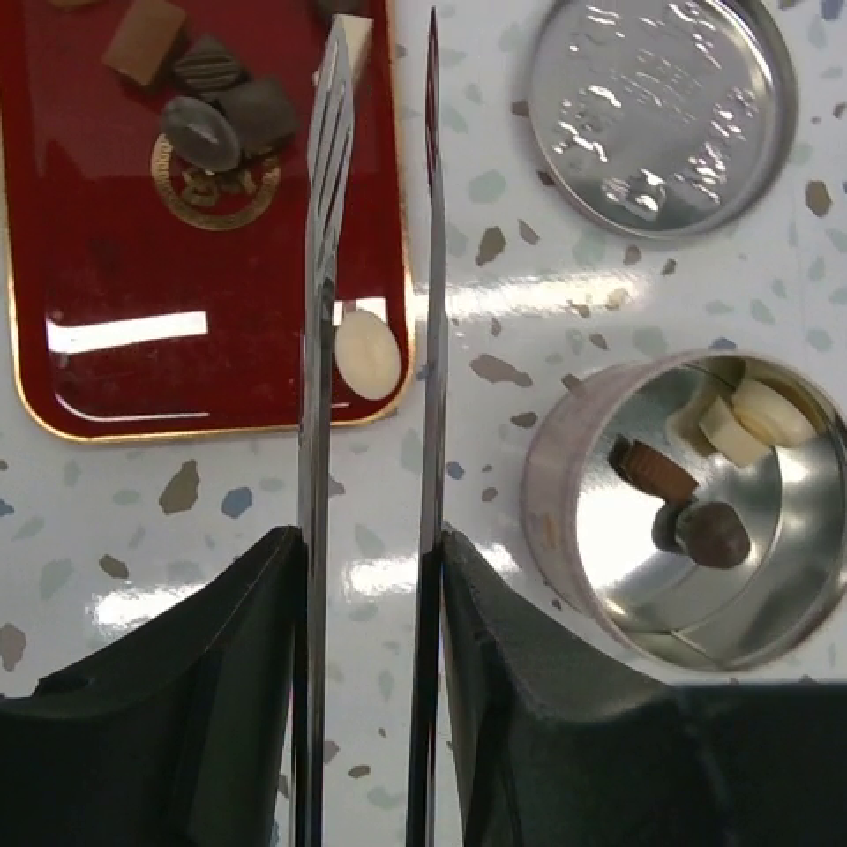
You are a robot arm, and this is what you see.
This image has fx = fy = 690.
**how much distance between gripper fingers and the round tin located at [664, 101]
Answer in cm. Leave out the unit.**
29.7

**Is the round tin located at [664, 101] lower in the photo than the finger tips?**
no

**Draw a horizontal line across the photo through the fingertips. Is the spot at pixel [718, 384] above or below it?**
above

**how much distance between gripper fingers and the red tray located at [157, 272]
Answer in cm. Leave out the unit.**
20.9

